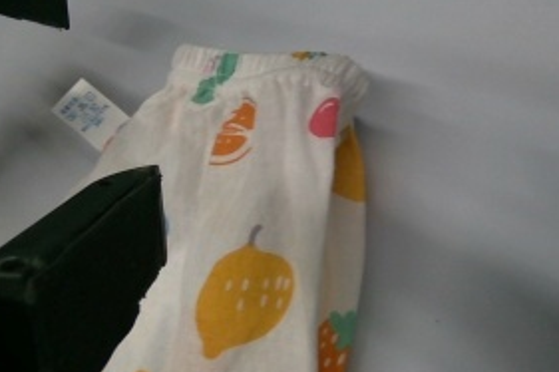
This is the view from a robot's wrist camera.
[request] To bring the fabric located at 243,132 to the small white label, is the motion to the right or to the left in the image?
[reply] left
[request] Is the small white label narrow enough to fit between gripper fingers that open to 1.5 cm? (Y/N)
[reply] N
